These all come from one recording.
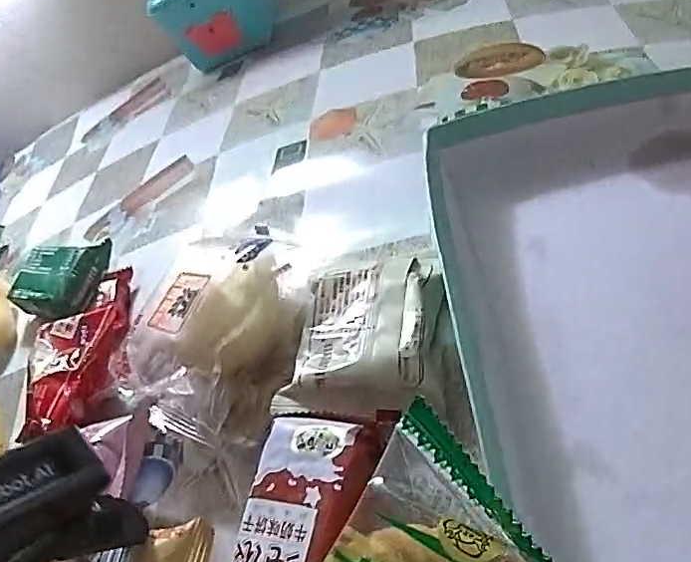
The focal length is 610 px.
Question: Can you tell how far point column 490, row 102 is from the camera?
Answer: 323 mm

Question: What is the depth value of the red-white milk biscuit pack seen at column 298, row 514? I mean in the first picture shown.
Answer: 190 mm

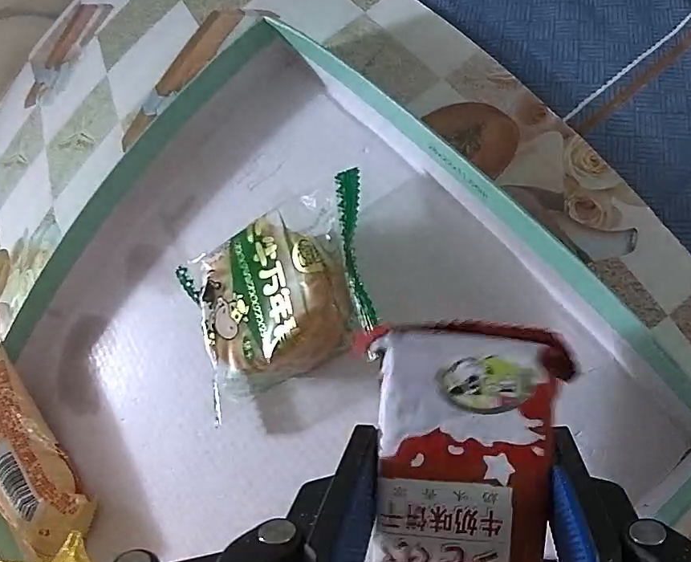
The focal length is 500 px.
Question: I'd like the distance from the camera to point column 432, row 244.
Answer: 165 mm

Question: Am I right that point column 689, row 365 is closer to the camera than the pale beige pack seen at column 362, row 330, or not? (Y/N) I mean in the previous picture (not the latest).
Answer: Y

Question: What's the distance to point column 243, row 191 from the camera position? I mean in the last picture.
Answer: 202 mm

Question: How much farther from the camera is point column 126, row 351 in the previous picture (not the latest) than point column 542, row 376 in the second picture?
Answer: 167 mm

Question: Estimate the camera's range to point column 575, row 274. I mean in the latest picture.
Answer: 123 mm

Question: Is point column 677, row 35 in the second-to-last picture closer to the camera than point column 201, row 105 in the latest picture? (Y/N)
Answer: N

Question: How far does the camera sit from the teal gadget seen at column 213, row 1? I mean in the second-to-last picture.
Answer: 445 mm

